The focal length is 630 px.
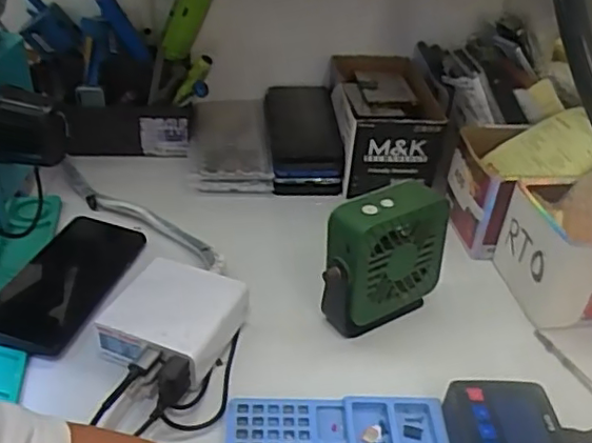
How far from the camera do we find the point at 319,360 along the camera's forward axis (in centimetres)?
51.3

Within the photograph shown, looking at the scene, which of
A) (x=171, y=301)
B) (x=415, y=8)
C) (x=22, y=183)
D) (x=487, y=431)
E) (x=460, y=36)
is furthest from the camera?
(x=460, y=36)

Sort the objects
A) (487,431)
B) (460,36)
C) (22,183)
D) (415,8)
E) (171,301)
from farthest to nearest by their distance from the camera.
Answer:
1. (460,36)
2. (415,8)
3. (22,183)
4. (171,301)
5. (487,431)

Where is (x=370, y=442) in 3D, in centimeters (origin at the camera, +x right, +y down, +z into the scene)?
(5.0, 14.8, 42.3)

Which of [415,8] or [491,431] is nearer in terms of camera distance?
[491,431]

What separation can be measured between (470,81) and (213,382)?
372 mm

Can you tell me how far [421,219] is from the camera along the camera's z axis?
0.481 meters

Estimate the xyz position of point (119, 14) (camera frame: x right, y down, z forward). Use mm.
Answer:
(-188, -221, 676)

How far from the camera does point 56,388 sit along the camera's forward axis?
0.473m

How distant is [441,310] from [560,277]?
0.331 feet

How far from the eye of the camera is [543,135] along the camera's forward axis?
597 millimetres

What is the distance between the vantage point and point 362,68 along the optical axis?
2.500 ft

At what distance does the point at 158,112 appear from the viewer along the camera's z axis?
703 mm

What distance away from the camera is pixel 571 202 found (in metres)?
0.541

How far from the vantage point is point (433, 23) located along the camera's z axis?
0.747 metres

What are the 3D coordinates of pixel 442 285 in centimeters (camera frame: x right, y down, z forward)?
(13.0, 5.7, 56.1)

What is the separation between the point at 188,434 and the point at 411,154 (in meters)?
0.361

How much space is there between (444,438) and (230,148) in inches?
15.88

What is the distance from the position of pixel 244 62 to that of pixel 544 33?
1.417ft

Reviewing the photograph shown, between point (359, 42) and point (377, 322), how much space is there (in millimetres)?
429

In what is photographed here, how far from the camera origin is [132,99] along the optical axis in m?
0.707

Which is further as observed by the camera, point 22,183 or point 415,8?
point 415,8

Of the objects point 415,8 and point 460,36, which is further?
point 460,36
